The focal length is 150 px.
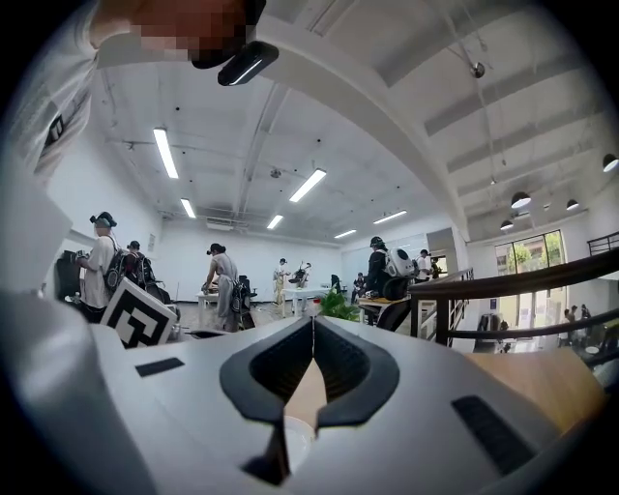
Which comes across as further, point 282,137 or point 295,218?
point 295,218

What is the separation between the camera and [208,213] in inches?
176.29

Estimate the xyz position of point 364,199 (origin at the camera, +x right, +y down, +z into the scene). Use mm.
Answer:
(1782, -1591, 4798)

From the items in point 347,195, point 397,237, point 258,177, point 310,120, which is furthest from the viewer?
point 397,237

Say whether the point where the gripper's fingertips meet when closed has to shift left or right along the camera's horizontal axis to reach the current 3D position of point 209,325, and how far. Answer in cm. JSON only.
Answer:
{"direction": "left", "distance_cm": 244.6}

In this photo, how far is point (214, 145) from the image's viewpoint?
2187mm

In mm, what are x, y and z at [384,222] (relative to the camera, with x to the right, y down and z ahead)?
(3007, -950, 5743)

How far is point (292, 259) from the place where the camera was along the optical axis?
6.114 metres

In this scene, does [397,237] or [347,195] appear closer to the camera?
[347,195]

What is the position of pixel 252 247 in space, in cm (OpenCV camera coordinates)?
(-231.9, 6.0, 544.0)

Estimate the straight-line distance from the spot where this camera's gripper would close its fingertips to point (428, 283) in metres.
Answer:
0.813

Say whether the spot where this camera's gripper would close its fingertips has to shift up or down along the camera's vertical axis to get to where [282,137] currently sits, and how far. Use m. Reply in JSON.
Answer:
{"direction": "up", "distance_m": 2.122}

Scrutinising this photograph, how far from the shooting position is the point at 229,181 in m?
3.302

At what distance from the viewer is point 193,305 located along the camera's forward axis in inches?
160.55

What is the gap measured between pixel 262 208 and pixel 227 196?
1376mm

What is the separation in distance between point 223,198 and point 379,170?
4.552 meters

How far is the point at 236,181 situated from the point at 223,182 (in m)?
0.354

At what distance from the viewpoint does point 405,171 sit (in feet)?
10.716

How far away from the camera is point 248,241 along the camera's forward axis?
211.77 inches

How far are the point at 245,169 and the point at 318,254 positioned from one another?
182.59 inches

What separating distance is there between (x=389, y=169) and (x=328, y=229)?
4.089 meters

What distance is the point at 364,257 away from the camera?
6185 millimetres

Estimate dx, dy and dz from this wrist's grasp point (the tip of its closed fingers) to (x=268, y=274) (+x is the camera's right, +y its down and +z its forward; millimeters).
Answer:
(-1743, 1080, 5483)

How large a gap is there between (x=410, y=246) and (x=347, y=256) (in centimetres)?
281.3

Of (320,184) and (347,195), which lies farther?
(347,195)

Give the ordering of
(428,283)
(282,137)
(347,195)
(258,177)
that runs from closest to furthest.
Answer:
(428,283) → (282,137) → (258,177) → (347,195)

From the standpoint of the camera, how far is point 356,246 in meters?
6.582
